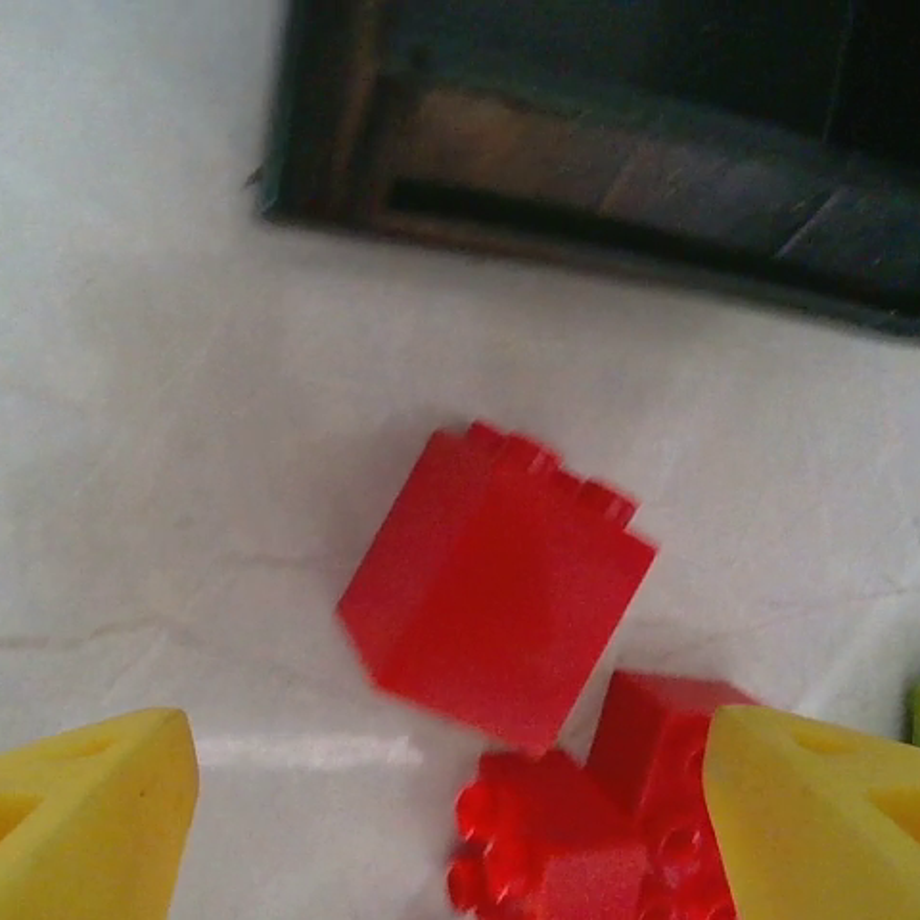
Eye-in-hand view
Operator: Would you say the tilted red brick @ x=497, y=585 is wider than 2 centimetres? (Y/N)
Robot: Y.
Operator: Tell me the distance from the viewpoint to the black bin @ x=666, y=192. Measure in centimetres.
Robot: 9.9 centimetres.
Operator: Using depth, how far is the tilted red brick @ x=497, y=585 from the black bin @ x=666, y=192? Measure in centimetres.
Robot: 5.9 centimetres.
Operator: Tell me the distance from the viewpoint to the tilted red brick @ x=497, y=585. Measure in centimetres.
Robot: 11.0 centimetres.
